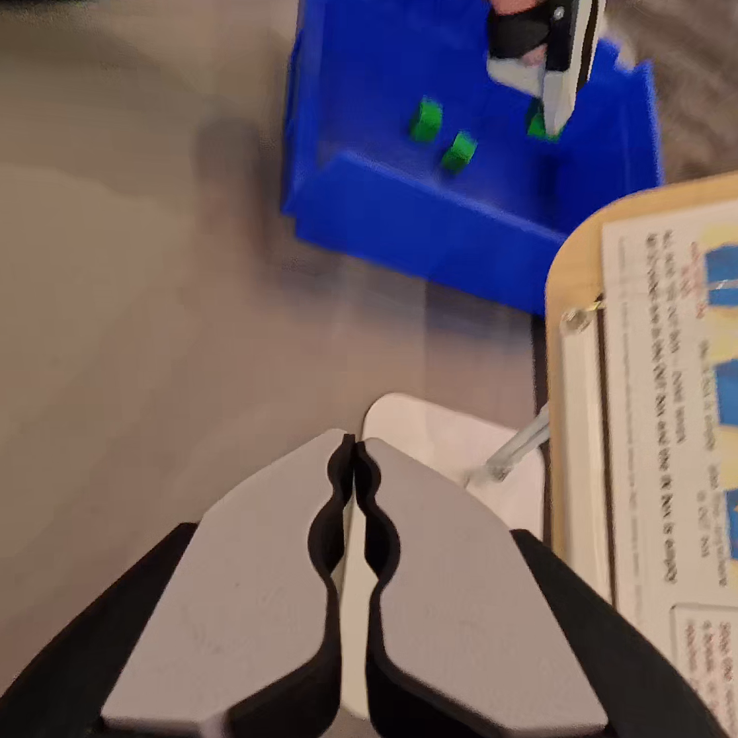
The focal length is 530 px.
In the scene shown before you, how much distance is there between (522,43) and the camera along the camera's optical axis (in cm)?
37.4

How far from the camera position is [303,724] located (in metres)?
0.064

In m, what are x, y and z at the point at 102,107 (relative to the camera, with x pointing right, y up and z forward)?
(-0.181, 0.168, 0.395)

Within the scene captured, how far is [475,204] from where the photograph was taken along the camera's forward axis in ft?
1.227

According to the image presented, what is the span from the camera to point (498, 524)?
0.307 feet

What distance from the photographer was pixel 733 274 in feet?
0.860

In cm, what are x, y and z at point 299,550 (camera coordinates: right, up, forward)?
(-1.2, -3.1, 8.6)

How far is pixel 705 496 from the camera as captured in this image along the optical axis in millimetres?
225

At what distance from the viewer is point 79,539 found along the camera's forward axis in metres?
0.282

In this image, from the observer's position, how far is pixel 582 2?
1.189 feet

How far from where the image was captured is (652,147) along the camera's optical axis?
49.9 cm

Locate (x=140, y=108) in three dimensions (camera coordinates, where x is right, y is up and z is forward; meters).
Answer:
(-0.160, 0.172, 0.408)
